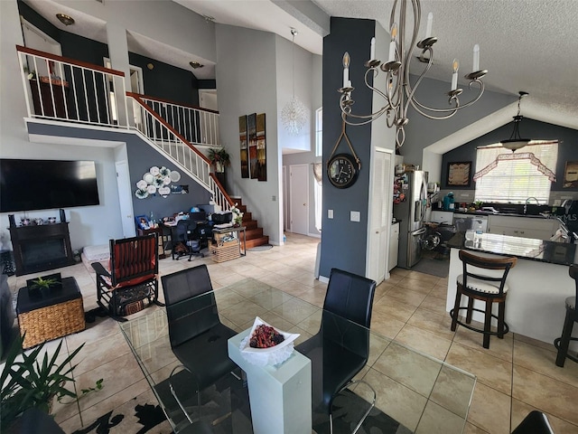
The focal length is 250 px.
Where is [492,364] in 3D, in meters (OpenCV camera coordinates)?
(1.77, 1.29, 2.21)

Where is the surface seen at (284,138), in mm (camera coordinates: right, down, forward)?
(-99, -1899, 6164)

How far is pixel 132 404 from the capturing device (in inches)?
73.3

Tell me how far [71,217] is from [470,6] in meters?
6.95

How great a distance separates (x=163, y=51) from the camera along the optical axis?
650 cm

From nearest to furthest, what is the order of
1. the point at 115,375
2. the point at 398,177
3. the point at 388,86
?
the point at 388,86 < the point at 115,375 < the point at 398,177

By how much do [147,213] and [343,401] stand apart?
17.2 feet

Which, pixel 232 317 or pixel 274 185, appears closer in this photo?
pixel 232 317

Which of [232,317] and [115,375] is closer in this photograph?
[115,375]

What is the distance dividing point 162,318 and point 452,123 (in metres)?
5.44

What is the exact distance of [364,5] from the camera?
2.73 m

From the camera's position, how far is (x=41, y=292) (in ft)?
8.70

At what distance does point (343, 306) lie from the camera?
2021 mm

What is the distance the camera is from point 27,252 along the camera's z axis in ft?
15.1

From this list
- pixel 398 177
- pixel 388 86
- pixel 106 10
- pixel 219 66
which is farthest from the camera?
pixel 219 66

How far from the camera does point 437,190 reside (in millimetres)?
5879

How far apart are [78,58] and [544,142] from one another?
10.3 m

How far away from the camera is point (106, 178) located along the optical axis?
5691 millimetres

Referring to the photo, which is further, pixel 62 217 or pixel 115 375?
pixel 62 217

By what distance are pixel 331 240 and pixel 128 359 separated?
279 centimetres

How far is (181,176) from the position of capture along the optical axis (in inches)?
232

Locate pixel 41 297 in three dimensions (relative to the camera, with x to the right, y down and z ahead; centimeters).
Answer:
(-251, 81, 258)

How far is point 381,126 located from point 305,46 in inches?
153
